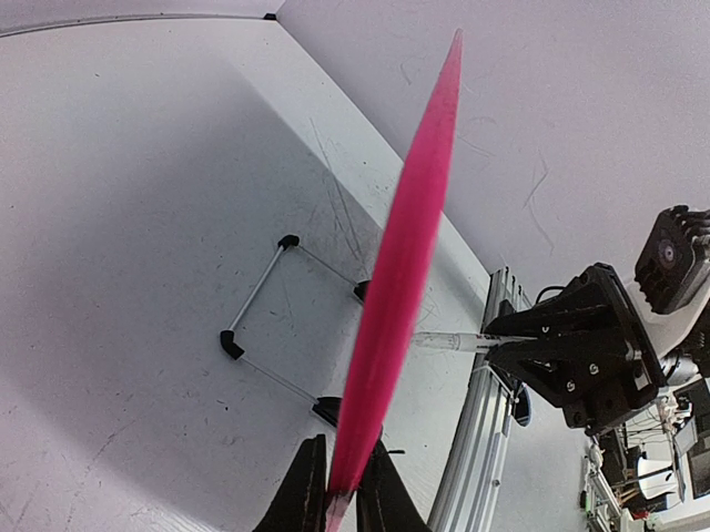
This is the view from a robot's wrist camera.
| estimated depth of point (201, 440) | 24.2 centimeters |
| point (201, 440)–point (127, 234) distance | 17.4 centimeters |
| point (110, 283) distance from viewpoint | 24.9 centimeters |
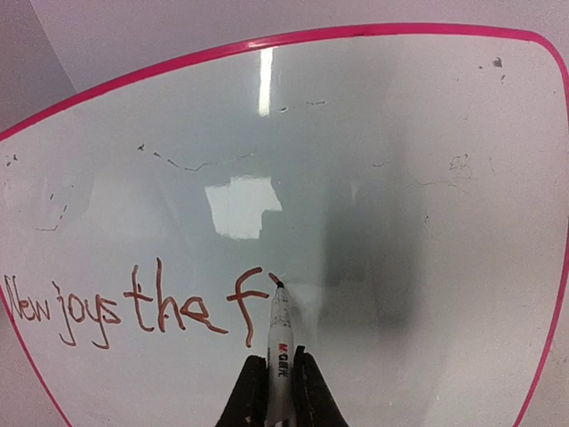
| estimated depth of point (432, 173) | 12.6 centimeters |
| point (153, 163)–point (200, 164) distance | 2.4 centimeters |
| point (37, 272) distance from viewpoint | 17.1 centimeters |
